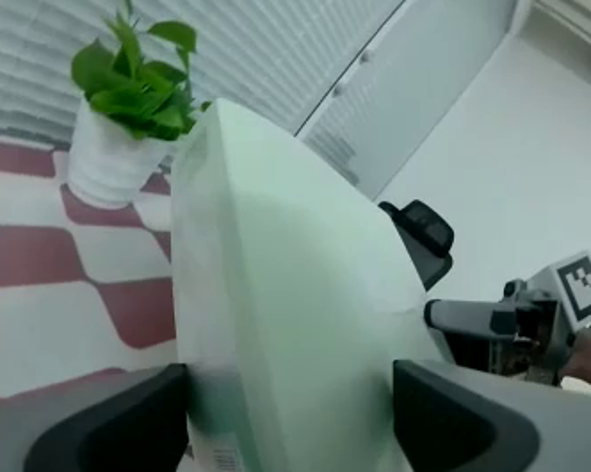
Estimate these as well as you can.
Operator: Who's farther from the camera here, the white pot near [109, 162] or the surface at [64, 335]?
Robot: The white pot near [109, 162].
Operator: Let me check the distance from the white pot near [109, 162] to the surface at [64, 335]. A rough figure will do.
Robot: 16 centimetres.
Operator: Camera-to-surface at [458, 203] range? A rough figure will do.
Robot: 151 centimetres.
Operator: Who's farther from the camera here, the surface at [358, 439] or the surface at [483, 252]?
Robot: The surface at [483, 252].
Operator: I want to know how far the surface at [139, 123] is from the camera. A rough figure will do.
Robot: 20 centimetres.
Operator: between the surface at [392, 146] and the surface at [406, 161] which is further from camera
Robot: The surface at [406, 161].
